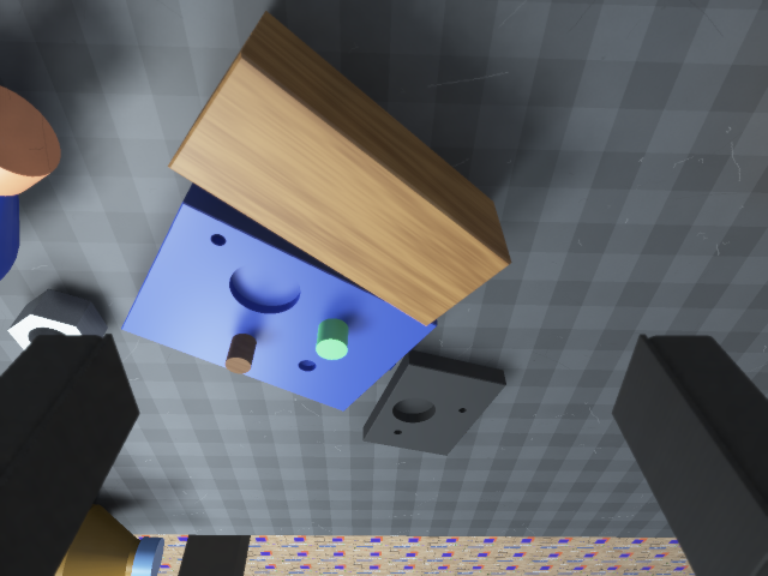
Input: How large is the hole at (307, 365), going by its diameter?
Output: 0.9 cm
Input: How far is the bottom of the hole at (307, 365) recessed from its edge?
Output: 0.3 cm
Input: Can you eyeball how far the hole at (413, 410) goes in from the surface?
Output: 0.6 cm
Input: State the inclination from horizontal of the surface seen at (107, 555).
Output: 78°
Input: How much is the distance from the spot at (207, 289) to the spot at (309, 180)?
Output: 8.5 cm
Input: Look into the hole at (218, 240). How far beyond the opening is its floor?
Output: 0.4 cm
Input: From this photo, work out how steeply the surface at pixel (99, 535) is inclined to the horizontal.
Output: 80°
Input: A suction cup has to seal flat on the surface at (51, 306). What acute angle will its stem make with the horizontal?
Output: 0°
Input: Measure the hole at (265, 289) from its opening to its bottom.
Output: 0.5 cm
